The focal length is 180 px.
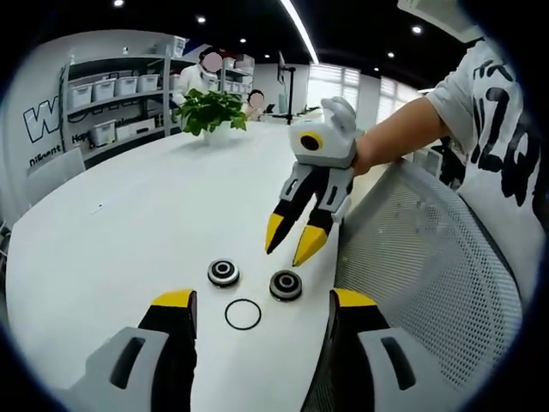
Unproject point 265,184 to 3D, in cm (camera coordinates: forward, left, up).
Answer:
(49.6, 1.5, 6.9)

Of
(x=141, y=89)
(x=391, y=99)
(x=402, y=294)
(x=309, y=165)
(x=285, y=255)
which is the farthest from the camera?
(x=391, y=99)

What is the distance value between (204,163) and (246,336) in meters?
0.588

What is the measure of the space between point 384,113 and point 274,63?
3455 mm

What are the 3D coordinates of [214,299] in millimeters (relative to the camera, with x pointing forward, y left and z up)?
(207, 73, -117)

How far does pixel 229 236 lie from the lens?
0.313 meters

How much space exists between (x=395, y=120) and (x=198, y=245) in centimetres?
40.5

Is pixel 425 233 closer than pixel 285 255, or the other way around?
pixel 425 233

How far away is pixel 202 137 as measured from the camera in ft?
3.394

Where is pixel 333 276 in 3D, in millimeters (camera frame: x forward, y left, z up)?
(252, -95, -103)

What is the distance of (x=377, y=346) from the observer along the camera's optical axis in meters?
0.047

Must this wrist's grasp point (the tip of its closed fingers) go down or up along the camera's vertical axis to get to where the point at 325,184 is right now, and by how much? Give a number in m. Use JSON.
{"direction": "up", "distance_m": 0.091}

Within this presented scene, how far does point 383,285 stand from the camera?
19.1cm

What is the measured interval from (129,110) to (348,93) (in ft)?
16.968

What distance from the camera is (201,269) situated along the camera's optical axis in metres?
0.246

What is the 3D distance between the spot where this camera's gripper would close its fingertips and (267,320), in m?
0.107

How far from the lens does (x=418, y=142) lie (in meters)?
0.228

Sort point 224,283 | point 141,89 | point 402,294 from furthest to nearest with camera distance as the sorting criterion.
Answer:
point 141,89
point 224,283
point 402,294

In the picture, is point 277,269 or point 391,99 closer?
point 277,269

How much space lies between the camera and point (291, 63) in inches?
160.00

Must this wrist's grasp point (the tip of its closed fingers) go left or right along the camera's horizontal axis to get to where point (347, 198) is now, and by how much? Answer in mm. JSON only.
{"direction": "right", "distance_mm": 84}

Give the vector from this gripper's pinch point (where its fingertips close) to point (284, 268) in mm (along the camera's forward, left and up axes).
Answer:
(147, -17, -30)

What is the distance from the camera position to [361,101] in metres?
4.021

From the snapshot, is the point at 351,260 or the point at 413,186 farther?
the point at 351,260

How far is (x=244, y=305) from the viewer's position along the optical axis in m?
0.205

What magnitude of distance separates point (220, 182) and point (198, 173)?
0.363 feet

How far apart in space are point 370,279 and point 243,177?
430mm
